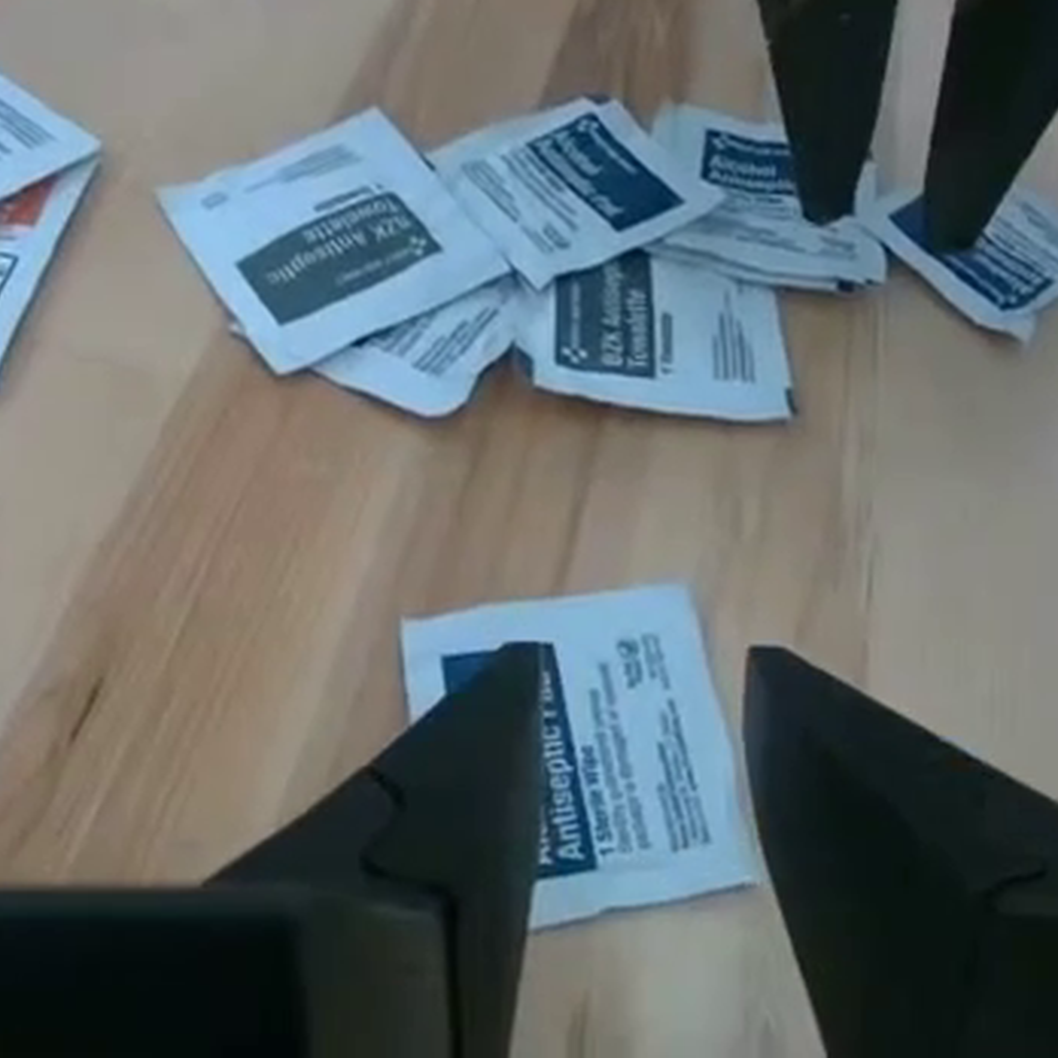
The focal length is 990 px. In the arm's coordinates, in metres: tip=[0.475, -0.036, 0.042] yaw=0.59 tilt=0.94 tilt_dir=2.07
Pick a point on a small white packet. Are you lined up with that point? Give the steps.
Small white packet: pixel (643, 840)
Where the gripper would land, going straight down: (576, 812)
Offset right in the image: about 0.010 m
Offset up in the image: about -0.003 m
Image right, in the arm's axes = (cos(yaw), sin(yaw)) = (cos(0.59), sin(0.59)) = (0.831, 0.556)
Image up, in the arm's axes = (-sin(yaw), cos(yaw)) = (-0.556, 0.831)
Move = offset right * image right + offset up * image up = 0.010 * (0.831, 0.556) + (-0.003) * (-0.556, 0.831) = (0.010, 0.003) m
Target = tip + move = (0.475, -0.036) + (0.010, 0.003) = (0.485, -0.033) m
Distance to move = sqrt(0.010^2 + 0.003^2) = 0.010 m
Lined up (within 0.02 m)? 0.010 < 0.02, so yes
